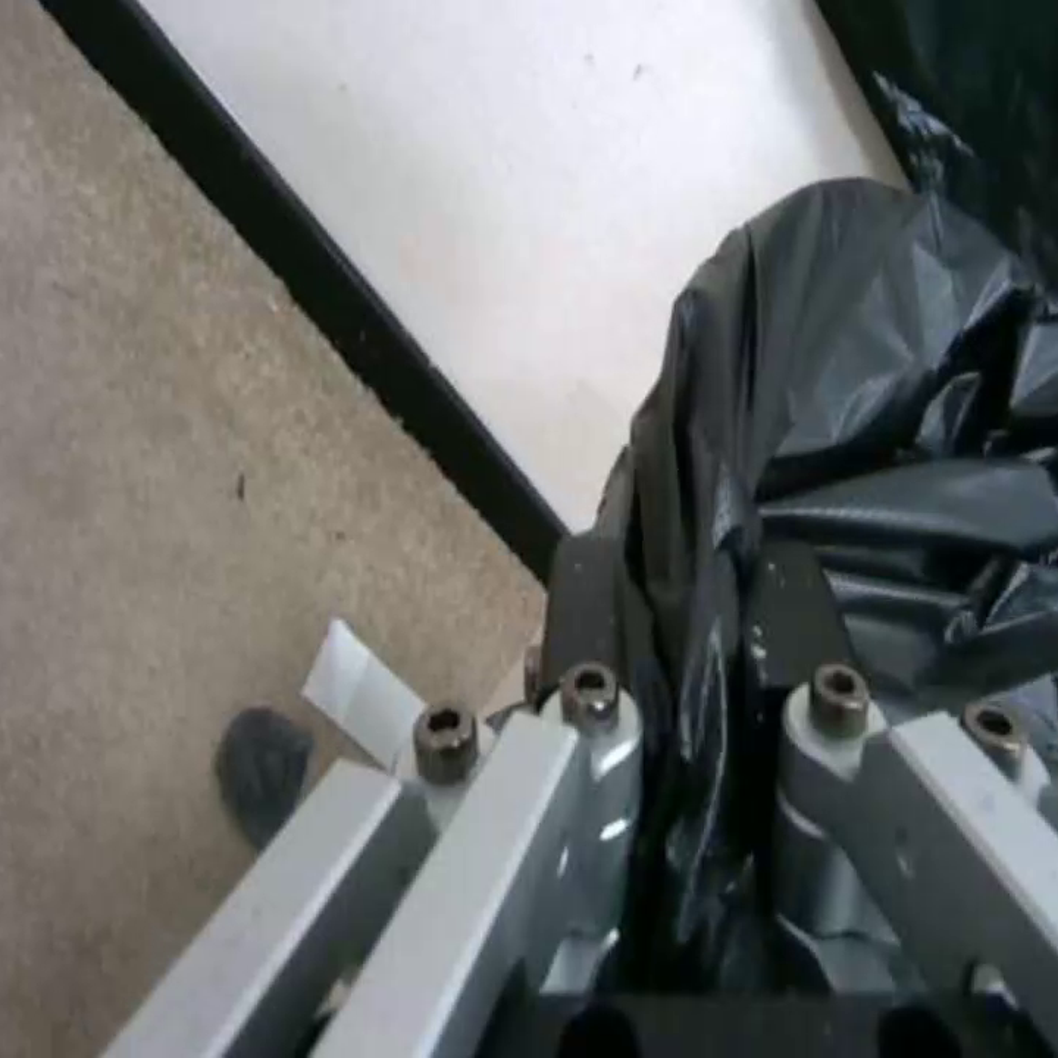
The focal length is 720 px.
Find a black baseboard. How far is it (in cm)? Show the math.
Location: (309, 269)
Endpoints: (291, 291), (339, 250)
Size in the image = √((339 - 291)² + (291 - 250)²) = 63 px
True size ≈ 4.7 cm
Distance = focal length × true size / size in the image = 720 × 4.7 / 63 = 53.7 cm
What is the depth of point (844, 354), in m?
0.14
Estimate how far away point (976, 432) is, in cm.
15.2
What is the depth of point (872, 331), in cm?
14.1
